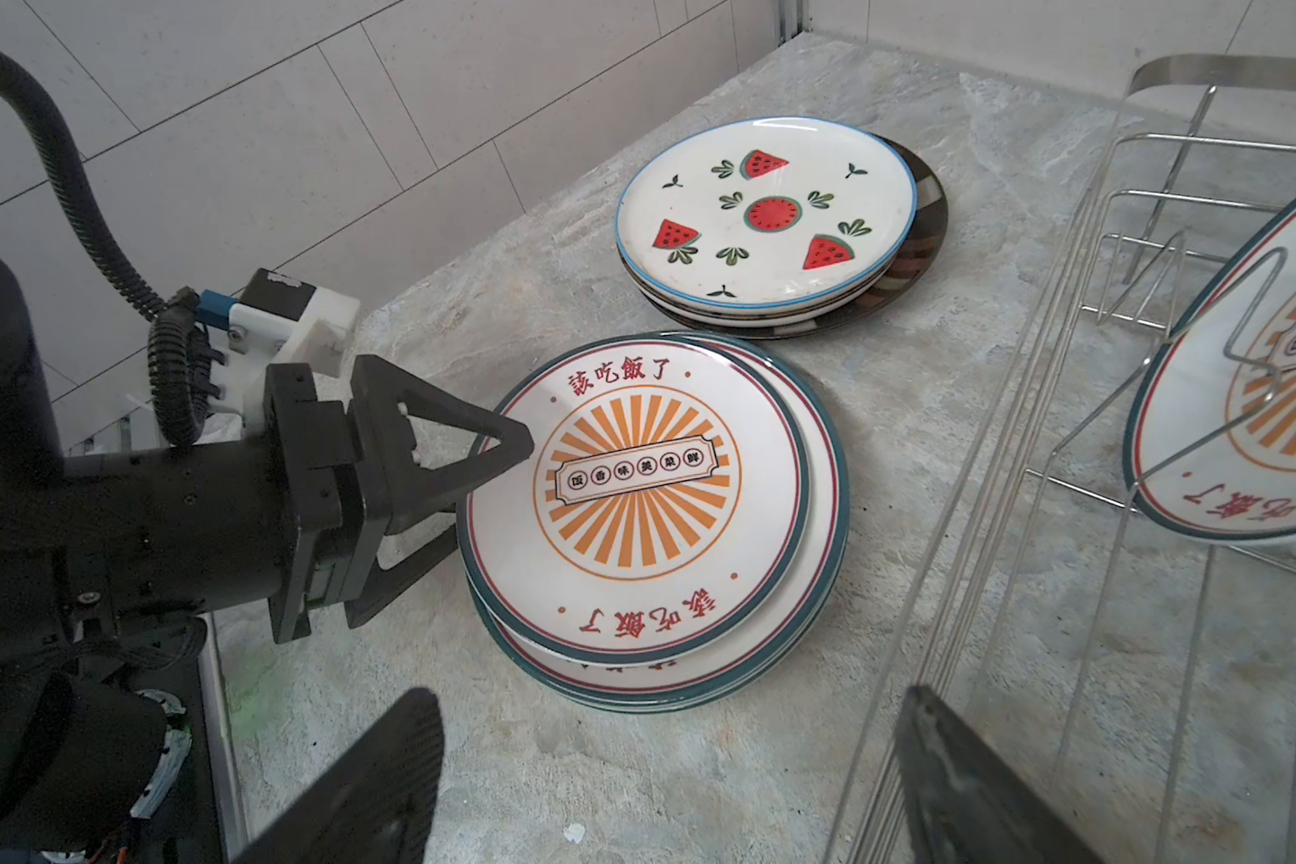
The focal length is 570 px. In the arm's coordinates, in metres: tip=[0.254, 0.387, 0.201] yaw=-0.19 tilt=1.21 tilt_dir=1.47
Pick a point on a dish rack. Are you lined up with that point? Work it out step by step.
Dish rack: at (1234, 703)
Spot straight below the gripper: (750, 853)
Error right in the picture ~ 0.192 m
Error up in the picture ~ 0.039 m
Picture right, in the arm's axes = (cos(yaw), sin(yaw)) = (cos(-0.19), sin(-0.19)) = (0.982, -0.189)
Picture up, in the arm's axes = (-sin(yaw), cos(yaw)) = (0.189, 0.982)
Move = error right * picture right + error up * picture up = 0.192 * (0.982, -0.189) + 0.039 * (0.189, 0.982) = (0.196, 0.002) m
New position = tip + move = (0.254, 0.387) + (0.196, 0.002) = (0.450, 0.389) m
Distance to move = sqrt(0.196**2 + 0.002**2) = 0.196 m
Lined up (within 0.02 m)? 0.196 >= 0.02, so no
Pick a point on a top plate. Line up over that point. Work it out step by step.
Top plate: at (770, 212)
Spot straight below the gripper: (750, 853)
Error right in the picture ~ 0.061 m
Error up in the picture ~ 0.342 m
Picture right, in the arm's axes = (cos(yaw), sin(yaw)) = (cos(-0.19), sin(-0.19)) = (0.982, -0.189)
Picture up, in the arm's axes = (-sin(yaw), cos(yaw)) = (0.189, 0.982)
Move = error right * picture right + error up * picture up = 0.061 * (0.982, -0.189) + 0.342 * (0.189, 0.982) = (0.125, 0.324) m
New position = tip + move = (0.254, 0.387) + (0.125, 0.324) = (0.379, 0.711) m
Distance to move = sqrt(0.125**2 + 0.324**2) = 0.347 m
Lined up already (within 0.02 m)? 0.347 >= 0.02, so no
